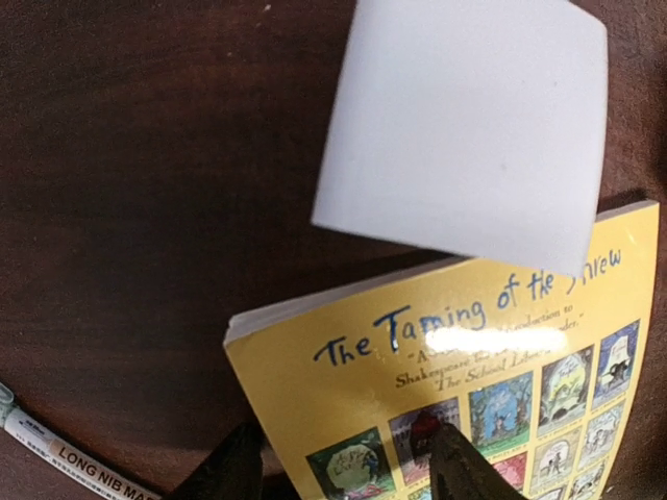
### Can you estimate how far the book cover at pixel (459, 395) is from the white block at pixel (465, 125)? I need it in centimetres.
Roughly 7.0 centimetres.

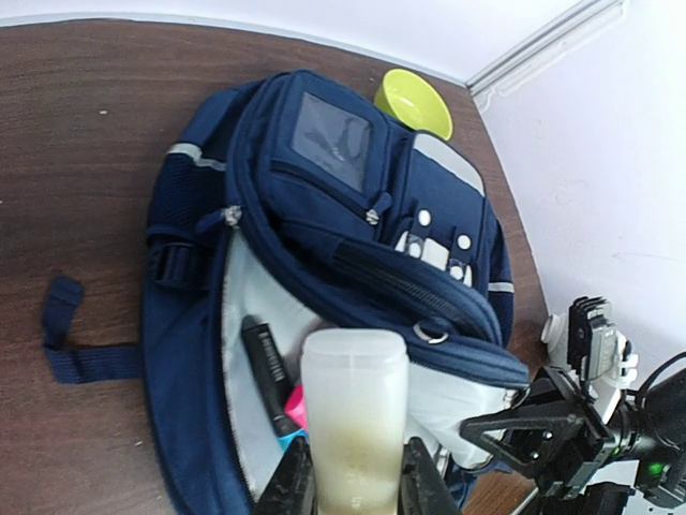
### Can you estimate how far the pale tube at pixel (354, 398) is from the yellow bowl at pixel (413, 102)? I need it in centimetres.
Roughly 46.5 centimetres.

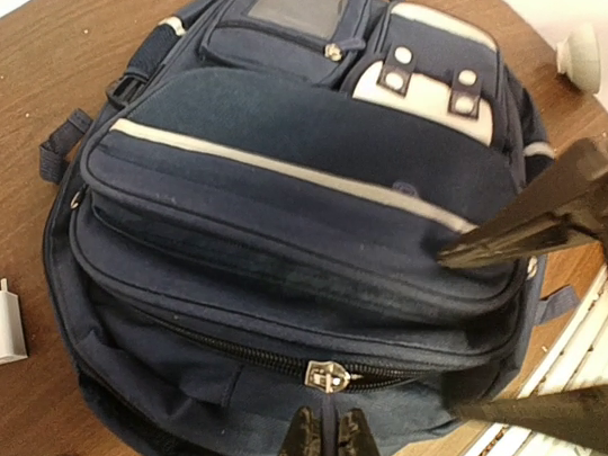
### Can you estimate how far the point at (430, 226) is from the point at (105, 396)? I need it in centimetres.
Roughly 20.2 centimetres.

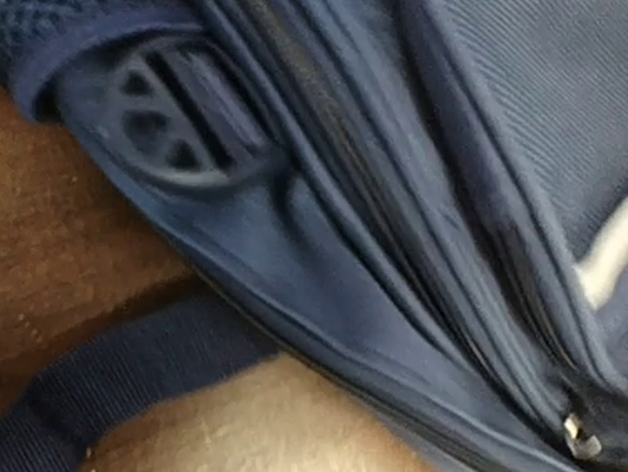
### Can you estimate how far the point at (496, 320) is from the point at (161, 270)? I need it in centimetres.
Roughly 8.5 centimetres.

